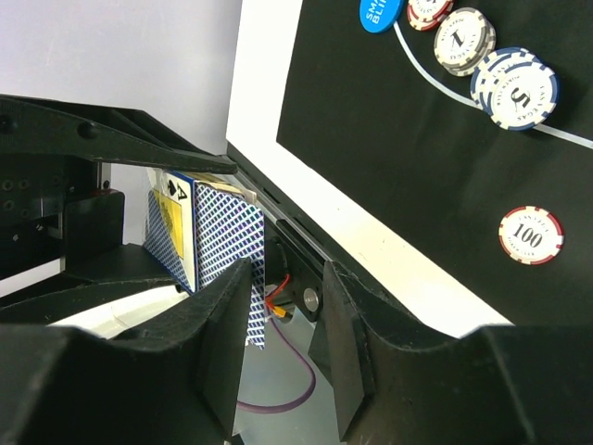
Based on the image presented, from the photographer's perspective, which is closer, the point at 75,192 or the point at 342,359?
the point at 342,359

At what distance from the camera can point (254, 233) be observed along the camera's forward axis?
148 millimetres

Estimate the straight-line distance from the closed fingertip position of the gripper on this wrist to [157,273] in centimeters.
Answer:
10.7

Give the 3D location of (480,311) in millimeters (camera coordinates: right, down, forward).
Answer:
(145, 71, 283)

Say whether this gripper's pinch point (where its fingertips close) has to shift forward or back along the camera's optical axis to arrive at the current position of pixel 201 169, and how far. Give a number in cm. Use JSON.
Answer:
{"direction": "forward", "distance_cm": 5.5}

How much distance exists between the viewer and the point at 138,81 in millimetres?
577

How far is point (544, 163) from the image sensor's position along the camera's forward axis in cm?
23.5

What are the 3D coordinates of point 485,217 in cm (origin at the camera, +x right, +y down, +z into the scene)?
(14.3, -0.3, 27.2)

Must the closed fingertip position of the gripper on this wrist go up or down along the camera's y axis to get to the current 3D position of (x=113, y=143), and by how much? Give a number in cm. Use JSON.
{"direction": "up", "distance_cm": 5.8}

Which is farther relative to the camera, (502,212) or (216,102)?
(216,102)

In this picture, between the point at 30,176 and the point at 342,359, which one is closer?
the point at 342,359

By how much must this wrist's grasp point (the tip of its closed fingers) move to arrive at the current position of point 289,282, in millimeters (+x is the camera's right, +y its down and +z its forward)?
(-4, 65, 355)

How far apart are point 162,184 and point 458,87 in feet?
0.748

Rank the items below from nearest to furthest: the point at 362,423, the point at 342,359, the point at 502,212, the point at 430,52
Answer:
the point at 362,423 < the point at 342,359 < the point at 502,212 < the point at 430,52

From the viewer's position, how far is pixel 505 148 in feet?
0.834

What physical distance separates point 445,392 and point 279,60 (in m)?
0.499

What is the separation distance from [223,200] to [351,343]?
95mm

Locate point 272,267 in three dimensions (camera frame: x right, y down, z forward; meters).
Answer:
(-0.029, 0.061, 0.486)

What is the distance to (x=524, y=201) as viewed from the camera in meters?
0.247

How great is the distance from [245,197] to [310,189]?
0.296 meters

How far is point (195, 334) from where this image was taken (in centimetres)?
7.1

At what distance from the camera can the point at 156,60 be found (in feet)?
1.882

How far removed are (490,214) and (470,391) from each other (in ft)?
0.866

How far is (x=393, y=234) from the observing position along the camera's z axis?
0.350 meters

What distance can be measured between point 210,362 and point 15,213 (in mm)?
160

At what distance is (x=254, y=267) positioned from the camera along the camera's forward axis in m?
0.151

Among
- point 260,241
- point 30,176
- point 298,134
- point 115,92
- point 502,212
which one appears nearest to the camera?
point 260,241
